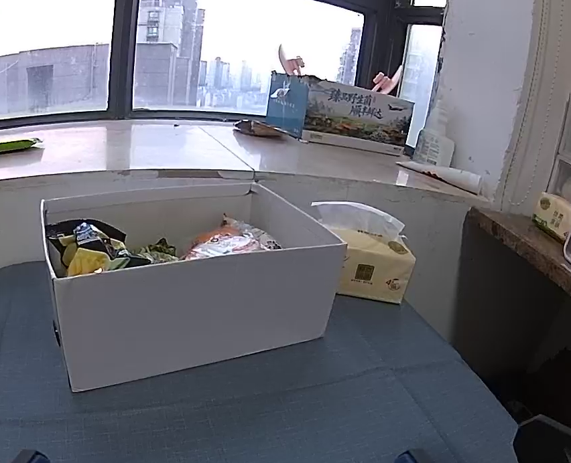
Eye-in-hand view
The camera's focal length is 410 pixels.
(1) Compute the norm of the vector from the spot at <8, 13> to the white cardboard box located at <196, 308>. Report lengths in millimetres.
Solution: 1006 millimeters
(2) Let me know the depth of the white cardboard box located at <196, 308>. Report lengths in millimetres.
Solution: 354 millimeters
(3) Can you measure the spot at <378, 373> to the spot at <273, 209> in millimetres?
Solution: 247 millimeters
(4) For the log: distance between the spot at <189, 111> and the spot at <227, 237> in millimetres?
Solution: 733 millimeters
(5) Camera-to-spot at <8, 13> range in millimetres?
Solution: 788 millimeters
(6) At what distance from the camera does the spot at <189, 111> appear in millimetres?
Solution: 1092 millimeters
